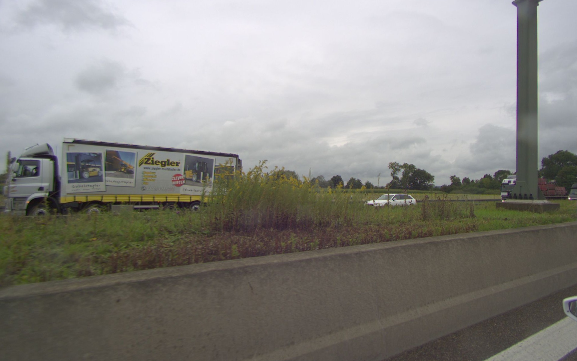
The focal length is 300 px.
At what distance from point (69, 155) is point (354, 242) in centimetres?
1639

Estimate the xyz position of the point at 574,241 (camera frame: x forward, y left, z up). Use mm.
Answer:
(5128, -4910, -982)

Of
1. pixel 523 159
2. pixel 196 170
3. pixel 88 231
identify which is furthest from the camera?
pixel 196 170

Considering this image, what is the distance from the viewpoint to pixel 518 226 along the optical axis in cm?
433

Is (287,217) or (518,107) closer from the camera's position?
(287,217)

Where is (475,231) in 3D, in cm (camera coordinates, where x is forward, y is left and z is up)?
(382, -239, -61)

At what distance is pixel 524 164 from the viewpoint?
870cm

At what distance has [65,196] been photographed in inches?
577

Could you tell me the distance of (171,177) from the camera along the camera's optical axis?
55.2ft

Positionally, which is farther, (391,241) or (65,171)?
(65,171)

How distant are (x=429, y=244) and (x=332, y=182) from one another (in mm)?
2035

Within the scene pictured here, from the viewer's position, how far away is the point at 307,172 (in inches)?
206

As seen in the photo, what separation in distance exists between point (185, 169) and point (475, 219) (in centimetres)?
1528

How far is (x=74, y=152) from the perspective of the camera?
14.5 metres

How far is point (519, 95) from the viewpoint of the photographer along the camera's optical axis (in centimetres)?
880

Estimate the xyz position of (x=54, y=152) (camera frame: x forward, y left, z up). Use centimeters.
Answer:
(1429, 1142, 138)

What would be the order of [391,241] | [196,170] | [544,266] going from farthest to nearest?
[196,170] > [544,266] > [391,241]

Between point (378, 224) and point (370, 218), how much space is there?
3.07 feet

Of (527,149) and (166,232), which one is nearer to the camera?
(166,232)

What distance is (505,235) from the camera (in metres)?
3.97

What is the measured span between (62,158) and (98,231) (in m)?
14.3

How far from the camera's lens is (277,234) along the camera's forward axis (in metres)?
3.57

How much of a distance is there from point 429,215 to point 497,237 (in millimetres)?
1823
